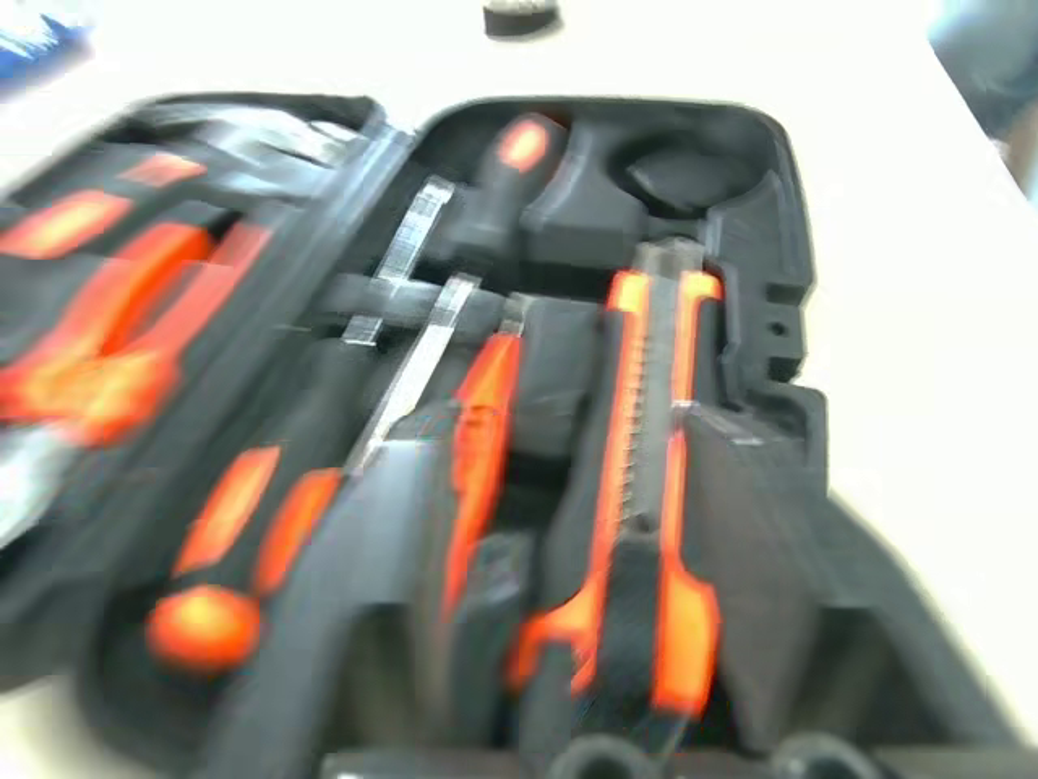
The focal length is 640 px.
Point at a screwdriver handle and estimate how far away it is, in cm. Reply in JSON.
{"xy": [253, 526], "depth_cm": 14.2}
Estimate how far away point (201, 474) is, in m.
0.152
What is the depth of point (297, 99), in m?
0.269
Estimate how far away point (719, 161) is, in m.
0.230
